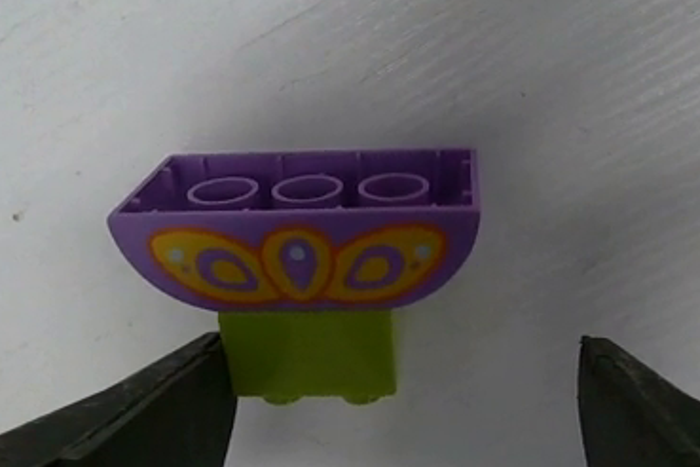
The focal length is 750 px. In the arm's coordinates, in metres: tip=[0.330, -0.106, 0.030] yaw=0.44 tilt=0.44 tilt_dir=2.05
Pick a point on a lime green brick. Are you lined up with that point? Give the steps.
Lime green brick: at (287, 357)
Spot straight below the gripper: (404, 352)
Offset right in the image ≈ -0.022 m
Offset up in the image ≈ 0.002 m
Image right, in the arm's axes = (cos(yaw), sin(yaw)) = (cos(0.44), sin(0.44)) = (0.905, 0.426)
Image up, in the arm's axes = (-sin(yaw), cos(yaw)) = (-0.426, 0.905)
Move = offset right × image right + offset up × image up = -0.022 × (0.905, 0.426) + 0.002 × (-0.426, 0.905) = (-0.021, -0.008) m
New position = tip + move = (0.330, -0.106) + (-0.021, -0.008) = (0.309, -0.114) m
Length of the move = √((-0.021)² + (-0.008)²) = 0.022 m
Lined up (within 0.02 m)? 0.022 ≥ 0.02, so no
